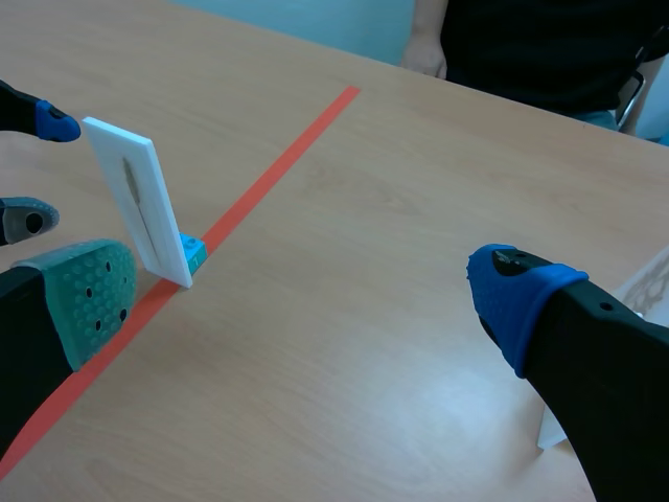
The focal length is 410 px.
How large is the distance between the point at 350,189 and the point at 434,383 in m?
0.225

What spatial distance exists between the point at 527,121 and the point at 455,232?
25.7cm

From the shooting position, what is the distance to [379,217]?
43.0 centimetres

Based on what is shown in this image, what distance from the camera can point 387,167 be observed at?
0.482 m

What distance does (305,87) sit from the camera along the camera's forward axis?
58.1cm

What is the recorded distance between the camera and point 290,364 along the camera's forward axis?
0.322m

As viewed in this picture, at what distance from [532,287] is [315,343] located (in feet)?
0.862

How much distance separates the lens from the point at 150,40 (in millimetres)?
637

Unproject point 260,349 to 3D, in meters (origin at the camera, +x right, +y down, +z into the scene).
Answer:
(-0.064, 0.081, 0.328)

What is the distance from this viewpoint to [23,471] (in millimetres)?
262

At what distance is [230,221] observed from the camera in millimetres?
412

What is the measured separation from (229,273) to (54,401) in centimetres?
15.9

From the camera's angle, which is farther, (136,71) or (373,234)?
(136,71)

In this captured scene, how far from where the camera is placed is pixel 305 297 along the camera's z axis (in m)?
0.362

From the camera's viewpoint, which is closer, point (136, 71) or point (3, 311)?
point (3, 311)

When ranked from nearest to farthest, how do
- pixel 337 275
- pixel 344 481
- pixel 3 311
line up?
pixel 3 311 → pixel 344 481 → pixel 337 275

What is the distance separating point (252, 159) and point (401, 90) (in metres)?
0.259

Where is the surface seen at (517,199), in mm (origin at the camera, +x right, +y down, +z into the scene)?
(202, -57, 465)

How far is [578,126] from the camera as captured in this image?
571 millimetres

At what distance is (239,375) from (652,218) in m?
0.478

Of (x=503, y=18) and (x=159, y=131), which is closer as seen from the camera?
(x=159, y=131)

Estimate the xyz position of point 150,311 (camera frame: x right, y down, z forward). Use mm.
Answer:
(-161, 52, 342)

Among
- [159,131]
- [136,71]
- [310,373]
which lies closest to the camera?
[310,373]
